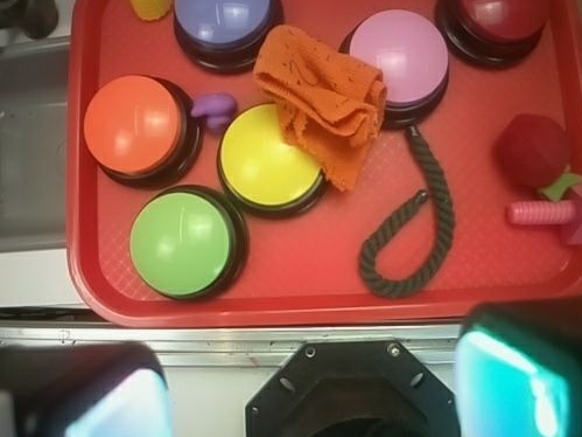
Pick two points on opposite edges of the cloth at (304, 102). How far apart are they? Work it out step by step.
Actual span ≈ 8.4 cm
Edge pixels: (253, 76), (375, 138)
Span in the image = sqrt((375 - 253)^2 + (138 - 76)^2) = 137 px
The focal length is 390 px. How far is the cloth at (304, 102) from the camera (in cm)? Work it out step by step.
Distance = focal length * actual span / span in the image = 390 * 8.4 / 137 = 23.9 cm
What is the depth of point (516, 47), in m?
0.28
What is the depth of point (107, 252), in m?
0.29
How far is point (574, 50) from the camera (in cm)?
28.9
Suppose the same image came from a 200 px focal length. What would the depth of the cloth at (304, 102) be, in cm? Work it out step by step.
Distance = focal length * actual span / span in the image = 200 * 8.4 / 137 = 12.3 cm
